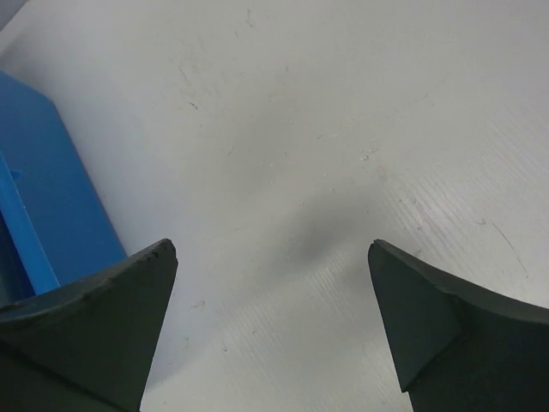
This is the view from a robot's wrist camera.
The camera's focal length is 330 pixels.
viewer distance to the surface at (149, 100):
374 mm
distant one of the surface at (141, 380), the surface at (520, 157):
The surface at (520, 157)
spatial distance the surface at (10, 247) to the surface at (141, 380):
214 mm
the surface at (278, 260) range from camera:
317 mm
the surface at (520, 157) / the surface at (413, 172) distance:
81 mm
